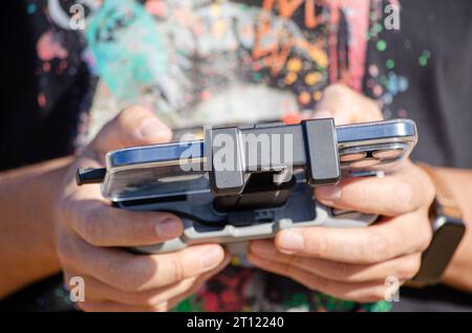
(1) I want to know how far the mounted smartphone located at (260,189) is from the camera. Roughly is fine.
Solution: About 0.42 meters from the camera.
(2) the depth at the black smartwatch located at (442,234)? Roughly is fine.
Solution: That's 0.49 meters.
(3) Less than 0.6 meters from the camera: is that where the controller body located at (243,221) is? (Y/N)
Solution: Y
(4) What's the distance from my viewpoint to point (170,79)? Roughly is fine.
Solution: 0.53 meters.
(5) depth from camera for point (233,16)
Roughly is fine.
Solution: I'd estimate 0.53 meters.
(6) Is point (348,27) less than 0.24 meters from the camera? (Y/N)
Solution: N
